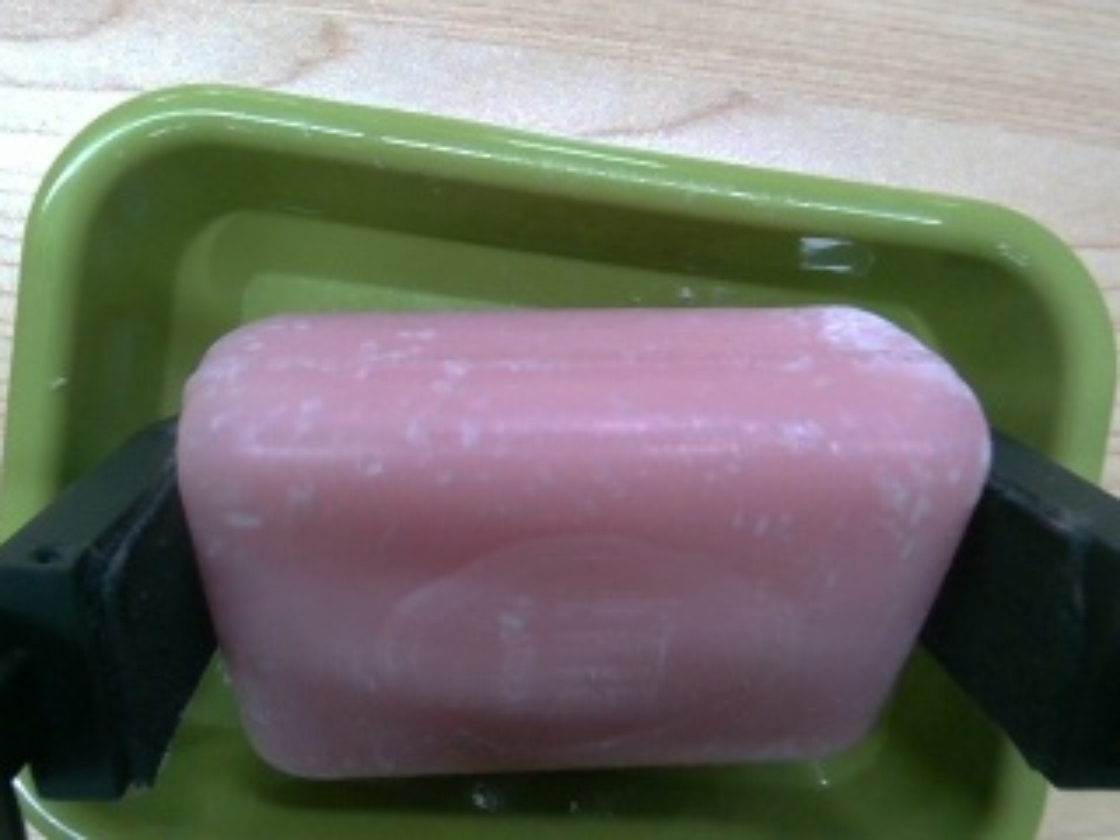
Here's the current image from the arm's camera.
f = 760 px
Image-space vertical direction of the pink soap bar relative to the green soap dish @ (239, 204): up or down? down
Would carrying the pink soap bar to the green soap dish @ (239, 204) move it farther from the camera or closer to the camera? farther
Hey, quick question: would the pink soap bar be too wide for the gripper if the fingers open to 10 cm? no
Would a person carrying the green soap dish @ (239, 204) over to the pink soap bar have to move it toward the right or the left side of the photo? right
